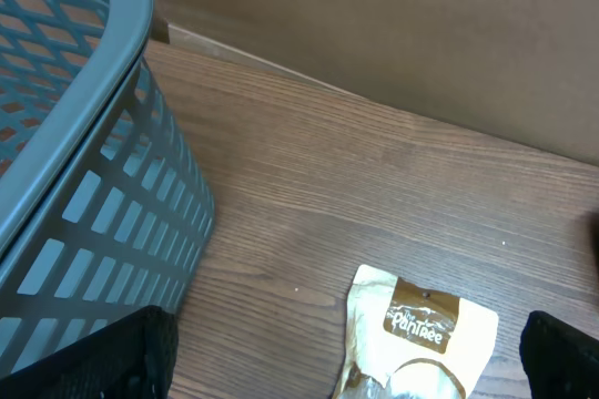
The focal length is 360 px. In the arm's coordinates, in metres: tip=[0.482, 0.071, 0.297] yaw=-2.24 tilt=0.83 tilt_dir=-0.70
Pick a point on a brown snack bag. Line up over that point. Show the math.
Brown snack bag: at (422, 333)
Spot straight below the gripper: (334, 339)
Offset right in the image ≈ 0.087 m
Offset up in the image ≈ 0.005 m
Image right, in the arm's axes = (cos(yaw), sin(yaw)) = (cos(-2.24), sin(-2.24)) = (-0.620, -0.784)
Image up, in the arm's axes = (-sin(yaw), cos(yaw)) = (0.784, -0.620)
Move = offset right × image right + offset up × image up = 0.087 × (-0.620, -0.784) + 0.005 × (0.784, -0.620) = (-0.050, -0.071) m
New position = tip + move = (0.482, 0.071) + (-0.050, -0.071) = (0.432, 0.000) m
Distance to move = √((-0.050)² + (-0.071)²) = 0.087 m
Lined up before moving (within 0.02 m)? 0.087 ≥ 0.02, so no
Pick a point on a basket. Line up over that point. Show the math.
Basket: at (101, 198)
Spot straight below the gripper: (334, 339)
Offset right in the image ≈ -0.124 m
Offset up in the image ≈ 0.064 m
Image right, in the arm's axes = (cos(yaw), sin(yaw)) = (cos(-2.24), sin(-2.24)) = (-0.620, -0.784)
Image up, in the arm's axes = (-sin(yaw), cos(yaw)) = (0.784, -0.620)
Move = offset right × image right + offset up × image up = -0.124 × (-0.620, -0.784) + 0.064 × (0.784, -0.620) = (0.127, 0.058) m
New position = tip + move = (0.482, 0.071) + (0.127, 0.058) = (0.609, 0.129) m
Distance to move = √(0.127² + 0.058²) = 0.140 m
Lined up before moving (within 0.02 m)? 0.140 ≥ 0.02, so no
